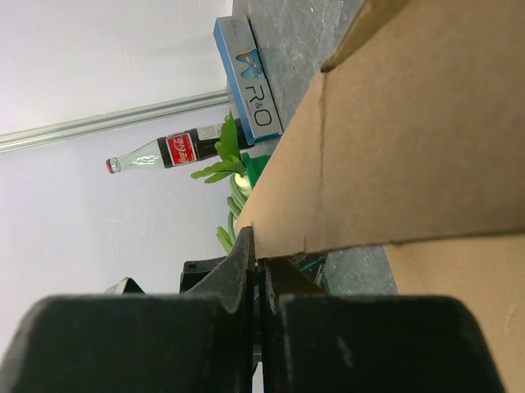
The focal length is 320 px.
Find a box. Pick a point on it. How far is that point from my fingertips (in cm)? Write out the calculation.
Where the fingertips would meet: at (256, 236), depth ≈ 14.9 cm
Box: at (232, 32), depth ≈ 46.6 cm
Forward = object depth - fingertip depth = 46.6 - 14.9 = 31.7 cm
Right of the fingertips ≈ -3.9 cm
Down from the fingertips ≈ -25.9 cm
Distance = √(forward² + right² + down²) = √(31.7² + (-3.9)² + (-25.9)²) = 41.1 cm
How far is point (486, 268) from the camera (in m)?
0.18
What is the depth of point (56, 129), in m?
0.76
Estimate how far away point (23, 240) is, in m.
0.72
